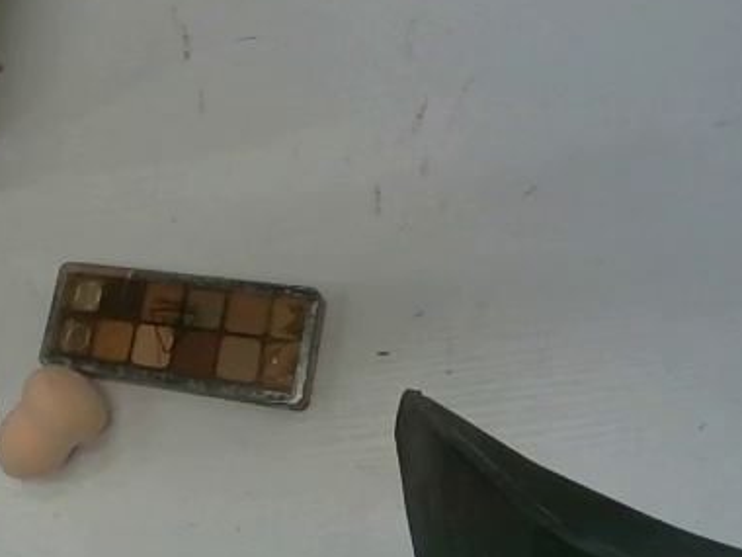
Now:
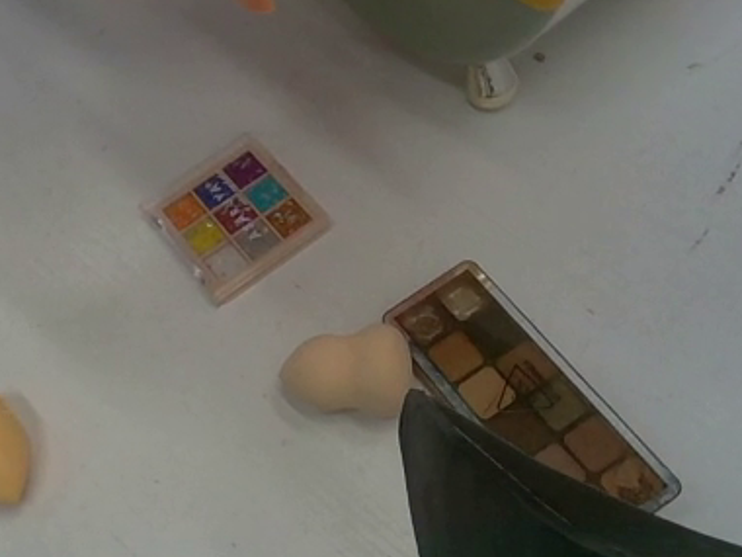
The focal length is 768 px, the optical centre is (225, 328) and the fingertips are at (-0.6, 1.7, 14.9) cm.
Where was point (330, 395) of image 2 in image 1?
[44, 456]
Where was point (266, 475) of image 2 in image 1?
[63, 550]
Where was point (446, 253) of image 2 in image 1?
[49, 271]
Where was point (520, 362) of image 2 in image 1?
[153, 304]
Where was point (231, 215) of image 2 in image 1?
out of view
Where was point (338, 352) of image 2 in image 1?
[19, 424]
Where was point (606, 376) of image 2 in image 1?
[219, 257]
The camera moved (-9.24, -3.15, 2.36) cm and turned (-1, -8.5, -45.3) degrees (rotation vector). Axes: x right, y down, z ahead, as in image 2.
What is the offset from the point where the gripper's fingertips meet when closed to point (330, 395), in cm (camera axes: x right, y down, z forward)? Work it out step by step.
Match in image 1: (44, 456)
Lens distortion: small
Corrected for the turn = (44, 456) rotated by (1, 8.5, 45.3) degrees = (119, 321)
Shift in x = 119 - 330 = -211 px
Pixels from centre = 119 - 225 = -106 px
Depth = (focal length · move right - pixels from centre · move ahead) / shift = (768 · (-9.24) - (-106) · 2.36) / (-211) = (-7096.32 - (-250.16)) / (-211) = -6846.16 / (-211) = 32.4 cm
Right of the camera = (x - centre x) · depth / focal length = (330 - 225) · 32.4 / 768 = 4.4 cm
Down from the camera = (y - centre y) · depth / focal length = (395 - 328) · 32.4 / 768 = 2.8 cm
From the fingertips = (right, down, depth) - fingertips = (4.4, 2.8, 32.4) - (-0.6, 1.7, 14.9) = (5.0, 1.1, 17.5) cm
If I closed now, would that point be between the fingertips? no
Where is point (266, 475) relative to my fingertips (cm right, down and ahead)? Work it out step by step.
Match in image 1: (63, 550)
Lens distortion: small
Corrected for the turn = (63, 550) rotated by (1, 8.5, 45.3) degrees = (69, 397)
Shift in x = 69 - 266 = -197 px
Pixels from centre = 69 - 225 = -156 px
Depth = (focal length · move right - pixels from centre · move ahead) / shift = (768 · (-9.24) - (-156) · 2.36) / (-197) = (-7096.32 - (-368.16)) / (-197) = -6728.16 / (-197) = 34.2 cm
Right of the camera = (x - centre x) · depth / focal length = (266 - 225) · 34.2 / 768 = 1.8 cm
Down from the camera = (y - centre y) · depth / focal length = (475 - 328) · 34.2 / 768 = 6.5 cm
From the fingertips = (right, down, depth) - fingertips = (1.8, 6.5, 34.2) - (-0.6, 1.7, 14.9) = (2.4, 4.8, 19.3) cm
If I closed now, would that point be between the fingertips? no
